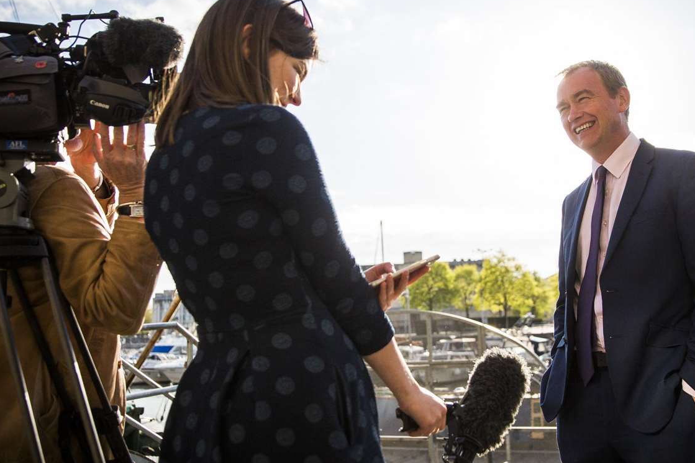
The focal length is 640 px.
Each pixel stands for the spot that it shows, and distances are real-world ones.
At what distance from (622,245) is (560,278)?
1.35 feet

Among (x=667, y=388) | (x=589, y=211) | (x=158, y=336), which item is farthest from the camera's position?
(x=158, y=336)

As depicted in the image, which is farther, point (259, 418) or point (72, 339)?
point (72, 339)

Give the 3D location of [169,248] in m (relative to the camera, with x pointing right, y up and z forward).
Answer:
(-0.43, -0.04, 1.60)

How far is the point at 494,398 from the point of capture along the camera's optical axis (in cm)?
184

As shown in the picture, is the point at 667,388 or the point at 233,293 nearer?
the point at 233,293

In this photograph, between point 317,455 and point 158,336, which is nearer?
point 317,455

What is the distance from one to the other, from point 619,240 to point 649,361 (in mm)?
490

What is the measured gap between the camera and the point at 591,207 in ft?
9.30

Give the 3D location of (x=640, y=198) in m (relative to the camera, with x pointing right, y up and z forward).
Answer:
(1.20, 0.14, 2.52)

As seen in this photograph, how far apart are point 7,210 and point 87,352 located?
18.4 inches

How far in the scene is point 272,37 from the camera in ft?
5.57

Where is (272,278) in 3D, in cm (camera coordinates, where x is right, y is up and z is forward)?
(-17, -11, 145)

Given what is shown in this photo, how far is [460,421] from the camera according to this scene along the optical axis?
1.77 meters

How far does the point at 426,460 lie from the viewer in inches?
591

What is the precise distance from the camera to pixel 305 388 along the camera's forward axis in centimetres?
139

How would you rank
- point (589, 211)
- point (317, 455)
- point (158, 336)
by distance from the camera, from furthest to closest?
point (158, 336) > point (589, 211) > point (317, 455)

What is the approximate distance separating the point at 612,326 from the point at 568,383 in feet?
1.07

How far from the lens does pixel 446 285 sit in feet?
206

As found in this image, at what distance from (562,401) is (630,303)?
0.50 m

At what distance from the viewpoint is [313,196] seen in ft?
4.76

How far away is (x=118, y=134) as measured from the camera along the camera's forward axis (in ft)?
6.86

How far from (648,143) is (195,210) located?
81.5 inches
